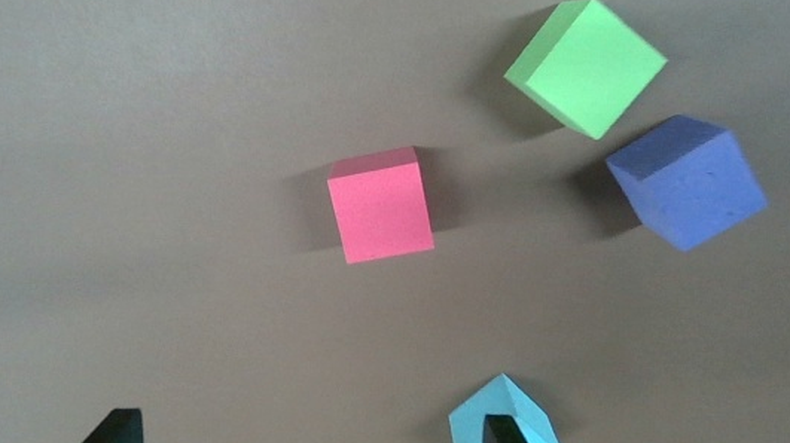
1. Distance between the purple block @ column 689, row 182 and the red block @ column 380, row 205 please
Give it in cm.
That's roughly 19.8 cm.
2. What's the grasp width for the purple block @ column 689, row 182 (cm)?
Somewhere near 7.6 cm.
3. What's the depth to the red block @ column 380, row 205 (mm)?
Estimated at 376 mm.
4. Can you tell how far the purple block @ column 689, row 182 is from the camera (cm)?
The camera is 36.5 cm from the purple block @ column 689, row 182.
